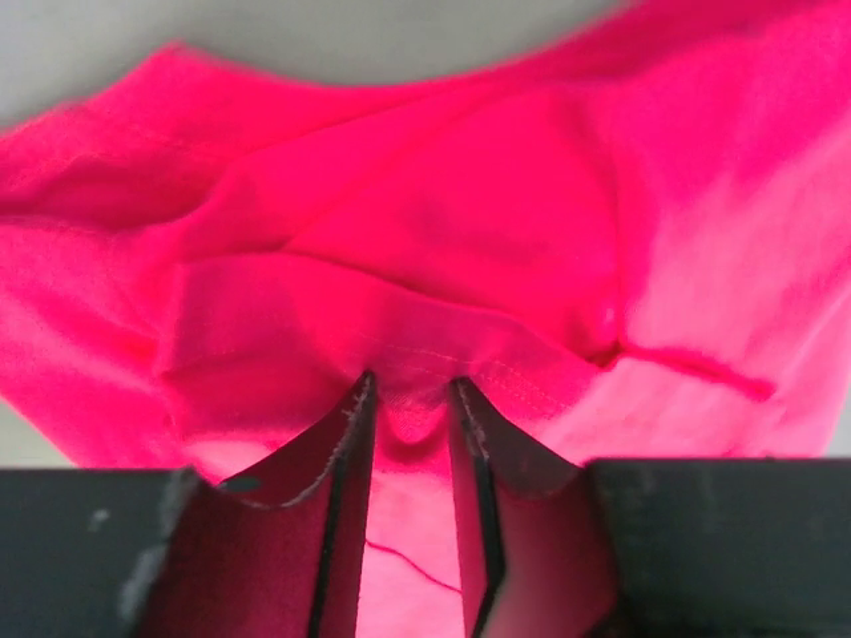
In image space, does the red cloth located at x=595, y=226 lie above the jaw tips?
Yes.

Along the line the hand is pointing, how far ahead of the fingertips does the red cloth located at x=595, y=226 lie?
That'd be 18 millimeters.

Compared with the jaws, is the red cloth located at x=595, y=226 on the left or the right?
Right!

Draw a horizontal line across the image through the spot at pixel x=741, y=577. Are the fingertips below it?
No.

